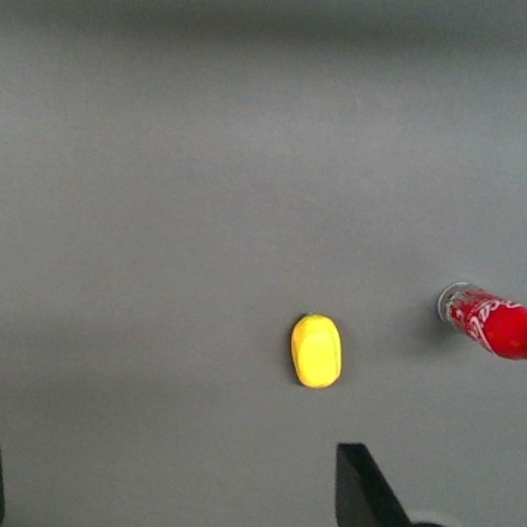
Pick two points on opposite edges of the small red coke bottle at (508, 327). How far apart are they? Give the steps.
Physical size ≈ 4.9 cm
Endpoints: (495, 354), (519, 305)
Apparent size = √((519 - 495)² + (354 - 305)²) = 55 px
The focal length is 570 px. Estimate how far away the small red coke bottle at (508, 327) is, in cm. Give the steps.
Depth = focal length · physical size / apparent size = 570 · 4.9 / 55 = 50.8 cm
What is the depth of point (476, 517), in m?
0.66
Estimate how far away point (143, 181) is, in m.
0.60
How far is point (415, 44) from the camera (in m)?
0.58
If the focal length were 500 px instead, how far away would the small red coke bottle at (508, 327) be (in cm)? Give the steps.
Depth = focal length · physical size / apparent size = 500 · 4.9 / 55 = 44.5 cm
